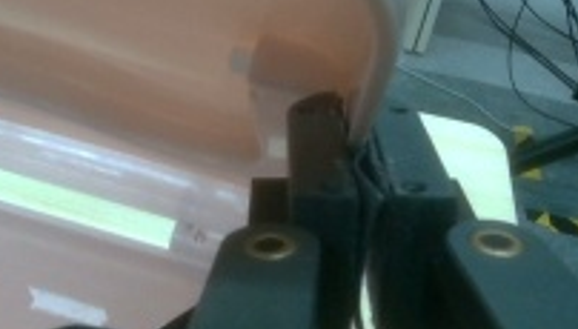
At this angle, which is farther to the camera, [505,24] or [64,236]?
[505,24]

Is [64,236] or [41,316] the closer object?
[64,236]

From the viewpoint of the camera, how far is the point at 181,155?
182 millimetres

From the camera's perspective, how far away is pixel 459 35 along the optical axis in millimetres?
1755

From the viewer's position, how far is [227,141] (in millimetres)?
178

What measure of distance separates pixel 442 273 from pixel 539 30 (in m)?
1.932

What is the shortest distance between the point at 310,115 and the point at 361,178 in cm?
2.3

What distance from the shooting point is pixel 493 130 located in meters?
1.456

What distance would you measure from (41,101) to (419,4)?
1539 mm

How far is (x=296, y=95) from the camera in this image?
158 mm

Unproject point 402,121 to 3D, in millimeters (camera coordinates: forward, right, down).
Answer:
(102, 18, -7)

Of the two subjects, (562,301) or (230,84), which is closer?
(562,301)

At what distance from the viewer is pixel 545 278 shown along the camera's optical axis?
0.217ft

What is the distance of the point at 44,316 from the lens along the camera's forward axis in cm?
23.1

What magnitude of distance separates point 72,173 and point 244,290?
132mm

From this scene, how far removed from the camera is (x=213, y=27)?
163mm

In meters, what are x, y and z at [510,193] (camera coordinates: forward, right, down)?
(0.419, 0.148, 0.018)

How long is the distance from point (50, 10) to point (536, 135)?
1.446m

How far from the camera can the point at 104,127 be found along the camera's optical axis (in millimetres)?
182

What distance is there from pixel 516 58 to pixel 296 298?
5.826 ft

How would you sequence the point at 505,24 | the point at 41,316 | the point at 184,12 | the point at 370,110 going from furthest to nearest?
the point at 505,24, the point at 41,316, the point at 184,12, the point at 370,110

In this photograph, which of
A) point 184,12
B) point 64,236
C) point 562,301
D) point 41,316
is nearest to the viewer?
point 562,301

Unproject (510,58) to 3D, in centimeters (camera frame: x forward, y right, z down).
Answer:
(169.5, 61.2, -29.3)
